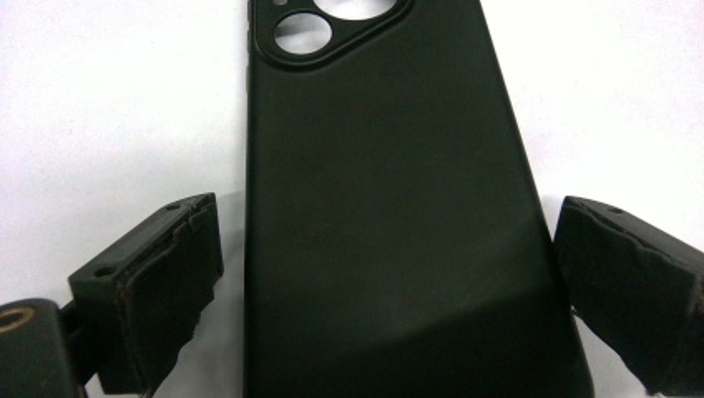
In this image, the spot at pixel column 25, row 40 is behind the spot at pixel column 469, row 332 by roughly 4.1 cm.
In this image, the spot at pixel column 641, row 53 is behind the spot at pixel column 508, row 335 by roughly 4.1 cm.
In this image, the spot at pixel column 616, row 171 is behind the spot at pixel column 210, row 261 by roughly 2.2 cm.
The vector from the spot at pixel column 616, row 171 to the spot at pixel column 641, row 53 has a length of 4.8 cm.
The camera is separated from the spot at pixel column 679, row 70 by 11.7 cm.
